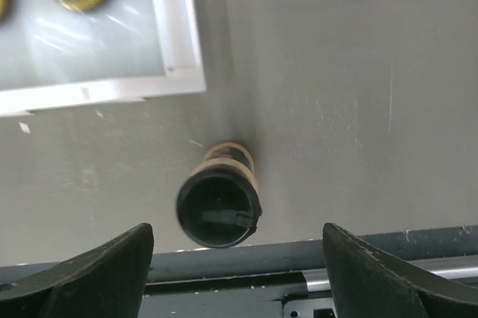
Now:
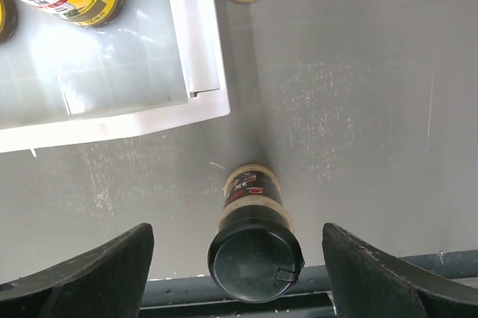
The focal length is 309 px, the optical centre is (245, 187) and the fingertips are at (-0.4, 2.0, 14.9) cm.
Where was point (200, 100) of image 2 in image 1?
[177, 75]
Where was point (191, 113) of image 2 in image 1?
[168, 86]
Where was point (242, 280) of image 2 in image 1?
[205, 225]
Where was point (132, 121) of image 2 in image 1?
[113, 87]
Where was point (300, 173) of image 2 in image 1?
[274, 152]
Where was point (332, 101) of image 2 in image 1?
[301, 85]
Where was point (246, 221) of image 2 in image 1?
[211, 170]
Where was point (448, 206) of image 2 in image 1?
[411, 185]
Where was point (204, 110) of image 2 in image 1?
[180, 84]
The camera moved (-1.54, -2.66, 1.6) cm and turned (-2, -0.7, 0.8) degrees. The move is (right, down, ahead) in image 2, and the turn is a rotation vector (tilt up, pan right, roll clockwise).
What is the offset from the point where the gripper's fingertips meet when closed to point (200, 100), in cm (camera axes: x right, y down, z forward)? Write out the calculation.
In image 1: (177, 75)
Lens distortion: small
Corrected for the turn = (177, 75) rotated by (2, 0.7, -0.8) degrees = (178, 64)
Shift in y = 64 - 100 = -36 px
Pixels from centre = 64 - 187 = -123 px
Depth = (focal length * move down - pixels from centre * move ahead) / shift = (309 * (-2.66) - (-123) * 1.6) / (-36) = (-821.94 - (-196.8)) / (-36) = -625.14 / (-36) = 17.4 cm
Right of the camera = (x - centre x) * depth / focal length = (200 - 245) * 17.4 / 309 = -2.5 cm
Down from the camera = (y - centre y) * depth / focal length = (100 - 187) * 17.4 / 309 = -4.9 cm
Offset = (right, down, depth) - fingertips = (-2.5, -4.9, 17.4) - (-0.4, 2.0, 14.9) = (-2.1, -6.9, 2.5) cm
Between the fingers? no
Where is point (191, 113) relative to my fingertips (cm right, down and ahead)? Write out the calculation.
In image 1: (168, 86)
Lens distortion: small
Corrected for the turn = (168, 86) rotated by (2, 0.7, -0.8) degrees = (170, 75)
Shift in y = 75 - 113 = -38 px
Pixels from centre = 75 - 187 = -112 px
Depth = (focal length * move down - pixels from centre * move ahead) / shift = (309 * (-2.66) - (-112) * 1.6) / (-38) = (-821.94 - (-179.2)) / (-38) = -642.74 / (-38) = 16.9 cm
Right of the camera = (x - centre x) * depth / focal length = (191 - 245) * 16.9 / 309 = -3.0 cm
Down from the camera = (y - centre y) * depth / focal length = (113 - 187) * 16.9 / 309 = -4.0 cm
Offset = (right, down, depth) - fingertips = (-3.0, -4.0, 16.9) - (-0.4, 2.0, 14.9) = (-2.6, -6.0, 2.0) cm
Between the fingers? no
